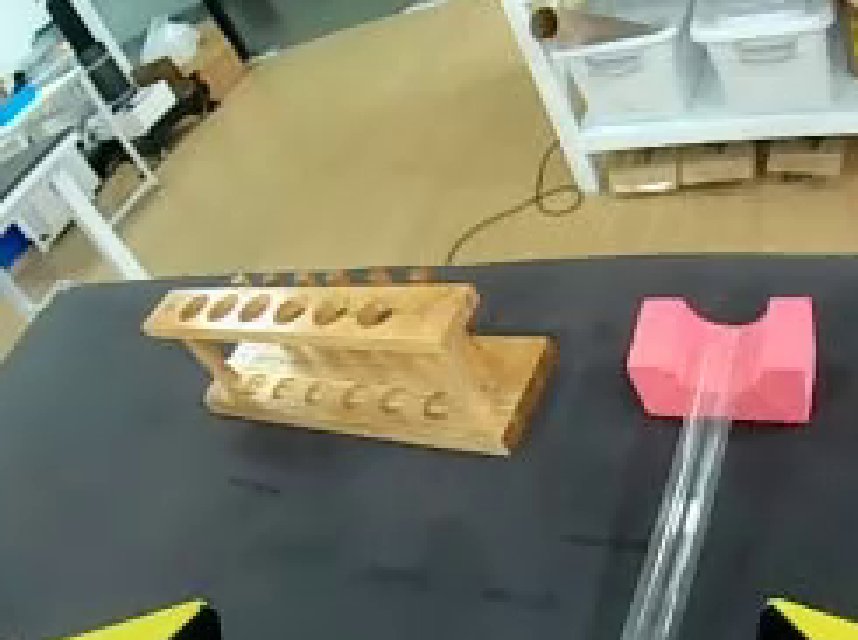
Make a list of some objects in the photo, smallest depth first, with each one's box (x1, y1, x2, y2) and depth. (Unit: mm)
- pink foam block: [627, 297, 816, 423], 299 mm
- wooden test tube rack: [144, 283, 553, 455], 406 mm
- cardboard box: [763, 140, 847, 182], 1566 mm
- cardboard box: [679, 143, 760, 189], 1647 mm

